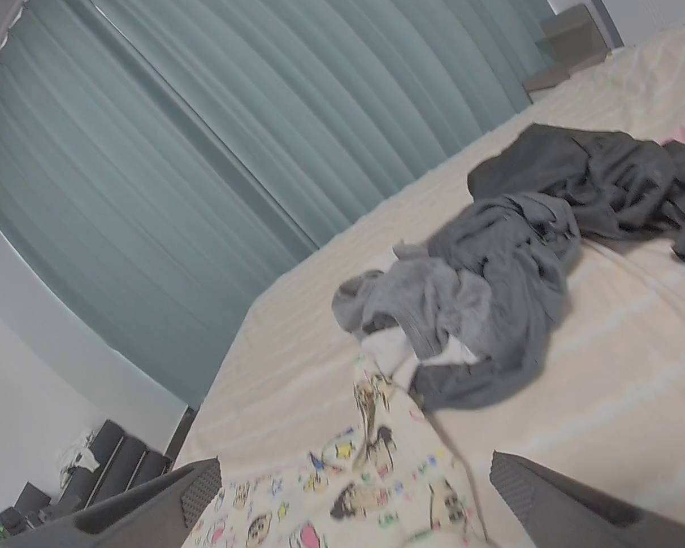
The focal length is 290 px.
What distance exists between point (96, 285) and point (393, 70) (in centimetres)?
208.7

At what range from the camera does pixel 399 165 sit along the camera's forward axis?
4.325 feet

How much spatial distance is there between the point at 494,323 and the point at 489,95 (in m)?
1.388

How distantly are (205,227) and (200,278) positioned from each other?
1.011 ft

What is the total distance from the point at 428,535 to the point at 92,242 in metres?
2.101

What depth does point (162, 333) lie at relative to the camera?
5.729 ft

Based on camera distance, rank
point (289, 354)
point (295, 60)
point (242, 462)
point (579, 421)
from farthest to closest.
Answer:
point (295, 60), point (289, 354), point (242, 462), point (579, 421)

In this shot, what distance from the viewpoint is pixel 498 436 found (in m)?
0.207

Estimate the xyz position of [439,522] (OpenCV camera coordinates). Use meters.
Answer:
(0.074, 0.186, 0.166)

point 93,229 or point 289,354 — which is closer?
point 289,354

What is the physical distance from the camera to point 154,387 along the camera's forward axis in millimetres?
1883

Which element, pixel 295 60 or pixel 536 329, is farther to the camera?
pixel 295 60

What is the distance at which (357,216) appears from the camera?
1.419 metres

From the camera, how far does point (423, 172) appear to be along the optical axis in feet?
4.347

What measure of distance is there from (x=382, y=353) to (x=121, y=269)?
186.7 centimetres

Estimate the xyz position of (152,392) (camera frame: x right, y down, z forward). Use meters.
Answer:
(-1.441, 0.847, 1.851)

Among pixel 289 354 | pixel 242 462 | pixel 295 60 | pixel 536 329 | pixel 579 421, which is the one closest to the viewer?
pixel 579 421

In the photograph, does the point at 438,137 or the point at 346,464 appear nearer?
the point at 346,464

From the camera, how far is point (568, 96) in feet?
2.297

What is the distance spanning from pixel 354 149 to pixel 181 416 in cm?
218.6

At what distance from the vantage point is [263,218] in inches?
56.15

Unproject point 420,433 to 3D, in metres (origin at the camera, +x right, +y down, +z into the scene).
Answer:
(0.073, 0.146, 0.240)

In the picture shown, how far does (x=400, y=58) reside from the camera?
1.130 metres
